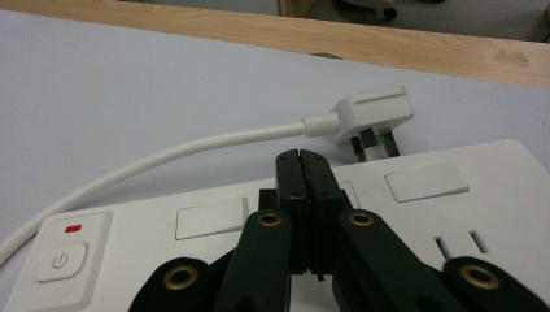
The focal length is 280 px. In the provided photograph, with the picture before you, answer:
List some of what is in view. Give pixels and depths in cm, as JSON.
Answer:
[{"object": "strip", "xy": [454, 215], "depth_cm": 10.4}, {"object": "power button", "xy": [60, 260], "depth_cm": 10.7}]

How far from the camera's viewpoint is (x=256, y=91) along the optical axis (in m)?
0.203

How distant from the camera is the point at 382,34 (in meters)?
0.275

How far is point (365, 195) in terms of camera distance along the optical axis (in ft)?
0.370

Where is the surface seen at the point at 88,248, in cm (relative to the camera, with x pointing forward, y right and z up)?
(10.9, -7.2, -3.6)

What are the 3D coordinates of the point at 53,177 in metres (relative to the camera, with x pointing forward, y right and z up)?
(0.171, -0.135, -0.013)

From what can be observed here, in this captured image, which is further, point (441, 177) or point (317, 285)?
point (441, 177)

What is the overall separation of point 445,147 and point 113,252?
6.64 inches

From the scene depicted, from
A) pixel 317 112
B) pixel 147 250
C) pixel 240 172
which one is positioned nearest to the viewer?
pixel 147 250

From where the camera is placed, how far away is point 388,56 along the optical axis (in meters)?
0.251

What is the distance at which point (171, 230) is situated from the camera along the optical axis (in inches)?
4.39

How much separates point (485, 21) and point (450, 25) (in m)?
0.169

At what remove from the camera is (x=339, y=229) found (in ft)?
0.229

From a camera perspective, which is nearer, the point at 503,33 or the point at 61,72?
the point at 61,72

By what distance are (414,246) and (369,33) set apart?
0.789 ft

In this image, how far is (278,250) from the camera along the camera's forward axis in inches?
2.37

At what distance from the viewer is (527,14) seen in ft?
4.534

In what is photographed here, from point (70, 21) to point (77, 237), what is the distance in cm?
31.6
